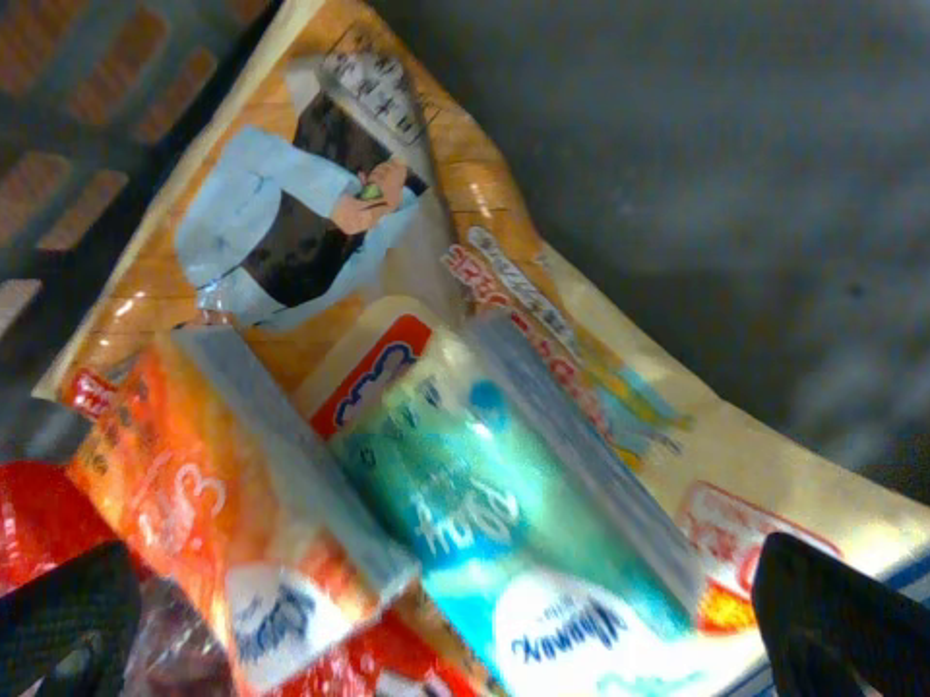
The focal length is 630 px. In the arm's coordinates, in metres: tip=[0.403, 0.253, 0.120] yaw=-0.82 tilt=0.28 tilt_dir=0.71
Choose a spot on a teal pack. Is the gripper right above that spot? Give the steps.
Teal pack: at (496, 514)
Spot straight below the gripper: (444, 487)
Error right in the image ~ 0.010 m
Error up in the image ~ -0.004 m
Image right, in the arm's axes = (cos(yaw), sin(yaw)) = (cos(-0.82), sin(-0.82)) = (0.682, -0.731)
Image up, in the arm's axes = (-sin(yaw), cos(yaw)) = (0.731, 0.682)
Move = error right * image right + error up * image up = 0.010 * (0.682, -0.731) + (-0.004) * (0.731, 0.682) = (0.004, -0.010) m
New position = tip + move = (0.403, 0.253) + (0.004, -0.010) = (0.407, 0.243) m
Length of the move = sqrt(0.004**2 + (-0.010)**2) = 0.011 m
Lined up (within 0.02 m)? 0.011 < 0.02, so yes
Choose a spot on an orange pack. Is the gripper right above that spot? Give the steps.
Orange pack: at (198, 483)
Spot straight below the gripper: (444, 487)
Error right in the image ~ -0.050 m
Error up in the image ~ 0.000 m
Image right, in the arm's axes = (cos(yaw), sin(yaw)) = (cos(-0.82), sin(-0.82)) = (0.682, -0.731)
Image up, in the arm's axes = (-sin(yaw), cos(yaw)) = (0.731, 0.682)
Move = error right * image right + error up * image up = -0.050 * (0.682, -0.731) + 0.000 * (0.731, 0.682) = (-0.034, 0.037) m
New position = tip + move = (0.403, 0.253) + (-0.034, 0.037) = (0.369, 0.290) m
Length of the move = sqrt((-0.034)**2 + 0.037**2) = 0.050 m
Lined up (within 0.02 m)? 0.050 >= 0.02, so no
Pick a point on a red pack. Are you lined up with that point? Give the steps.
Red pack: at (4, 533)
Spot straight below the gripper: (444, 487)
Error right in the image ~ -0.103 m
Error up in the image ~ -0.020 m
Image right, in the arm's axes = (cos(yaw), sin(yaw)) = (cos(-0.82), sin(-0.82)) = (0.682, -0.731)
Image up, in the arm's axes = (-sin(yaw), cos(yaw)) = (0.731, 0.682)
Move = error right * image right + error up * image up = -0.103 * (0.682, -0.731) + (-0.020) * (0.731, 0.682) = (-0.085, 0.062) m
New position = tip + move = (0.403, 0.253) + (-0.085, 0.062) = (0.318, 0.315) m
Length of the move = sqrt((-0.085)**2 + 0.062**2) = 0.105 m
Lined up (within 0.02 m)? 0.105 >= 0.02, so no
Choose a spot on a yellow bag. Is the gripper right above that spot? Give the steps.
Yellow bag: at (314, 194)
Spot straight below the gripper: (444, 487)
Error right in the image ~ -0.031 m
Error up in the image ~ 0.059 m
Image right, in the arm's axes = (cos(yaw), sin(yaw)) = (cos(-0.82), sin(-0.82)) = (0.682, -0.731)
Image up, in the arm's axes = (-sin(yaw), cos(yaw)) = (0.731, 0.682)
Move = error right * image right + error up * image up = -0.031 * (0.682, -0.731) + 0.059 * (0.731, 0.682) = (0.022, 0.063) m
New position = tip + move = (0.403, 0.253) + (0.022, 0.063) = (0.425, 0.316) m
Length of the move = sqrt(0.022**2 + 0.063**2) = 0.067 m
Lined up (within 0.02 m)? 0.067 >= 0.02, so no
